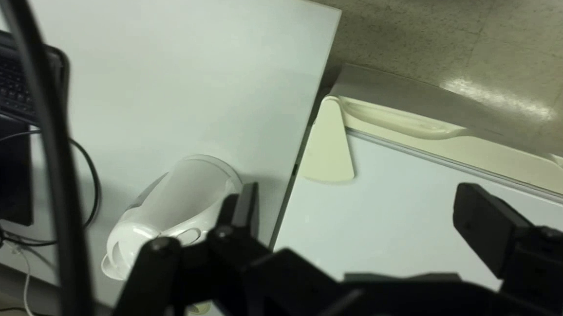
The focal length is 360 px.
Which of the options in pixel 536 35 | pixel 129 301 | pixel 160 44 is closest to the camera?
pixel 129 301

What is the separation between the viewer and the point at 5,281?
92.6 centimetres

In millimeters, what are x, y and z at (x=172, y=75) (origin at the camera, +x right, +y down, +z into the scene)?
(-204, -155, 674)

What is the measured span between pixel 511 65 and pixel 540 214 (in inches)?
35.89

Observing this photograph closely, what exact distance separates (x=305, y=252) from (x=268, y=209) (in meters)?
0.180

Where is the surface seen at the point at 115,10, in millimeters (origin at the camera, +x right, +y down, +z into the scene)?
(-303, -270, 663)

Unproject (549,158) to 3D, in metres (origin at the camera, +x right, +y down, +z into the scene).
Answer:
(0.333, 0.001, 0.436)

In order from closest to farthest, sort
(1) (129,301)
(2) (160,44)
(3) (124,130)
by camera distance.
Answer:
(1) (129,301), (2) (160,44), (3) (124,130)

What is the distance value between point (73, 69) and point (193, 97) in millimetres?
259

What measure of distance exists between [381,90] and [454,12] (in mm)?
675

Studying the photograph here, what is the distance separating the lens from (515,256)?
0.315 feet

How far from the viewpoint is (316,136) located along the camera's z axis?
18.91 inches

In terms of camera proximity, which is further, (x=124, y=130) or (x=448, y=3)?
(x=448, y=3)

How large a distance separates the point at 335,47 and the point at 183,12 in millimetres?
757

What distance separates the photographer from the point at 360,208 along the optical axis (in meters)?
0.512

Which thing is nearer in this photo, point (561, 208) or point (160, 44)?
point (561, 208)

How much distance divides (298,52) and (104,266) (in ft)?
1.525

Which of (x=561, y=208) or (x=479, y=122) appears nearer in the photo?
(x=561, y=208)

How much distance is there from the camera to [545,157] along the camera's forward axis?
43.6cm

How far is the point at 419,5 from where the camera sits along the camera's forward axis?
117.3 centimetres

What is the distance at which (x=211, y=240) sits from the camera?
4.48 inches

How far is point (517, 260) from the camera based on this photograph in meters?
0.094

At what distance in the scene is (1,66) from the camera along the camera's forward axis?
73.7 centimetres
